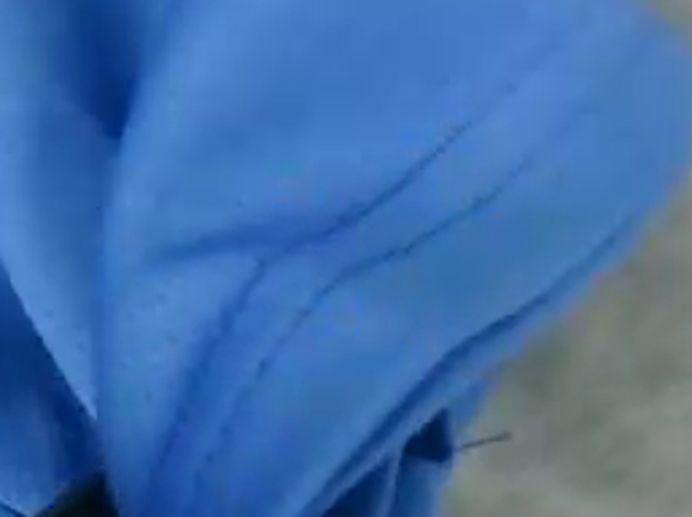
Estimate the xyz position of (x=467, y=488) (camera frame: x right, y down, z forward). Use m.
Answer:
(0.017, 0.033, 0.171)

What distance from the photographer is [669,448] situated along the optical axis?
174 millimetres

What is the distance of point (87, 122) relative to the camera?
0.14m

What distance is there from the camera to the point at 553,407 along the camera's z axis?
0.17m

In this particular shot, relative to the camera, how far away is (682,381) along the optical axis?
172mm

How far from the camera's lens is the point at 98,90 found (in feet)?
0.45

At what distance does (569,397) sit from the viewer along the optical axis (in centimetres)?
17.0

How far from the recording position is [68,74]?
5.35 inches

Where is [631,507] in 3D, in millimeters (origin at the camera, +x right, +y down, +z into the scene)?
(41, 36, 176)

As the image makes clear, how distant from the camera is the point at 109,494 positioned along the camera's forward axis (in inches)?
4.73

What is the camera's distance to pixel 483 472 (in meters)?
0.17
